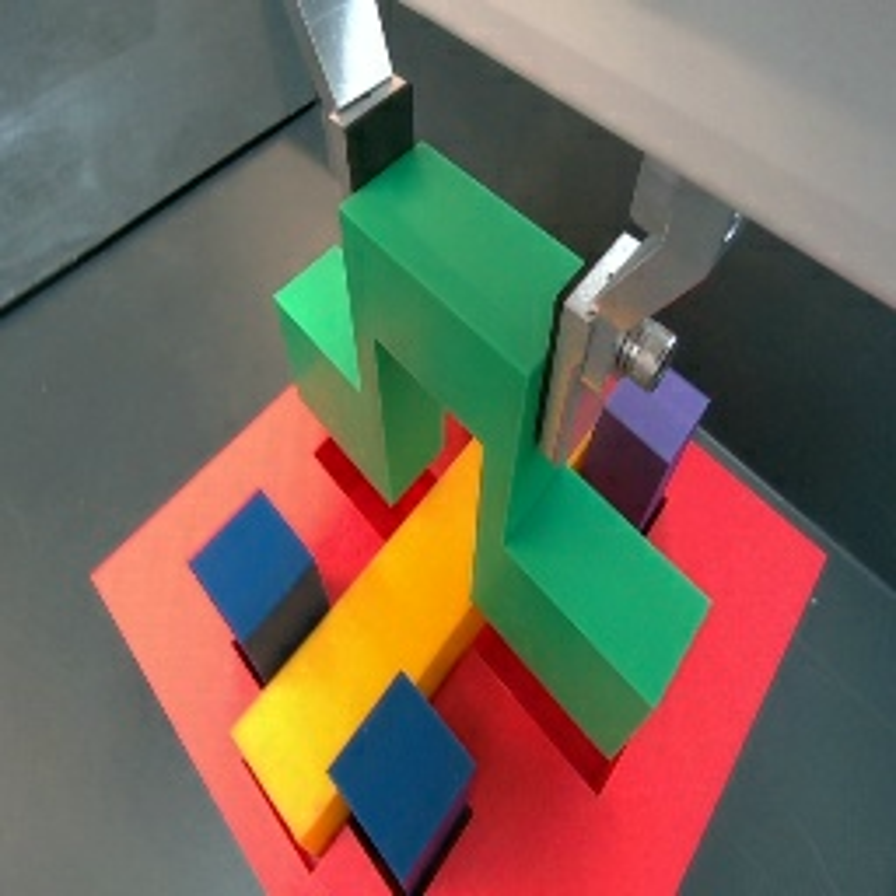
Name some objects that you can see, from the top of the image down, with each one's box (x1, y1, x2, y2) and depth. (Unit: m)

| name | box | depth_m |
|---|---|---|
| purple block | [581, 371, 707, 528] | 0.201 |
| red board | [94, 392, 822, 896] | 0.194 |
| yellow block | [234, 441, 483, 854] | 0.199 |
| blue block | [189, 494, 329, 682] | 0.176 |
| blue block | [329, 676, 476, 889] | 0.151 |

